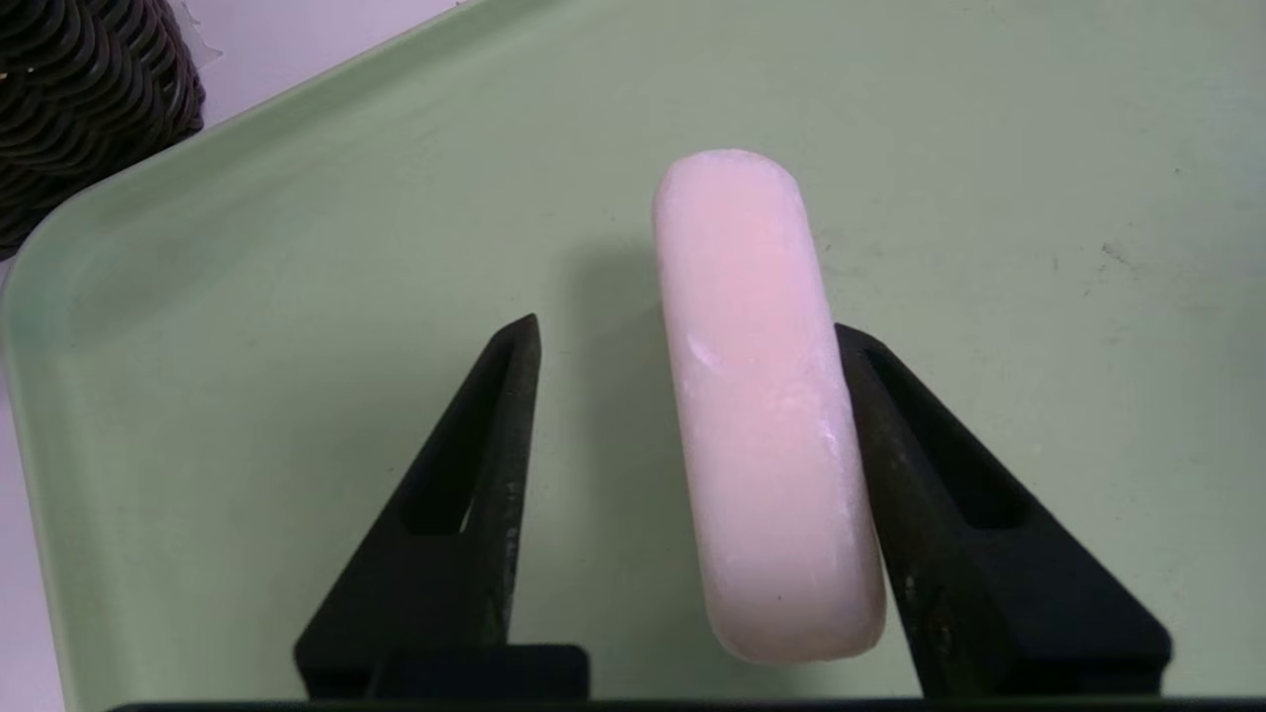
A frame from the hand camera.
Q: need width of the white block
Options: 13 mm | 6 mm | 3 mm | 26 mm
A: 26 mm
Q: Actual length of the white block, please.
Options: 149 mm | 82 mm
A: 82 mm
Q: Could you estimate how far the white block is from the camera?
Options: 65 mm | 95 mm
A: 95 mm
